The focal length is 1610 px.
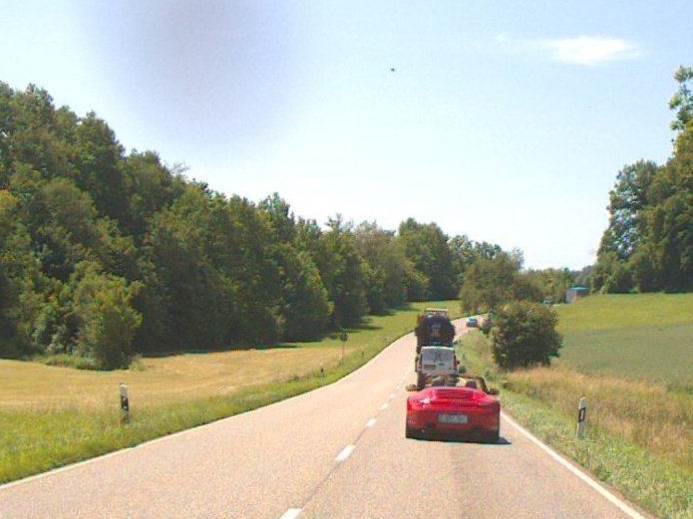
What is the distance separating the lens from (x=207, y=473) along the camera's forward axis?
850 inches

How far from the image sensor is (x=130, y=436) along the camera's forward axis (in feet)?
92.8

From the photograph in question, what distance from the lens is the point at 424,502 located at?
17662 mm

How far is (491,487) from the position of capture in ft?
65.0

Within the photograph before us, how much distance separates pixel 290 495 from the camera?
715 inches

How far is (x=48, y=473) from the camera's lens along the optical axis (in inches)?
847

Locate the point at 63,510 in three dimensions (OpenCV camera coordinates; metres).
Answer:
(-2.80, 2.39, 16.19)

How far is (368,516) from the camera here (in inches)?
621

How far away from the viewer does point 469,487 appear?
19.8m

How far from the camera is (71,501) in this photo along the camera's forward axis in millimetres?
17273

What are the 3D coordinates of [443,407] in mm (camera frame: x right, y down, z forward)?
(1803, 2646, 29992)
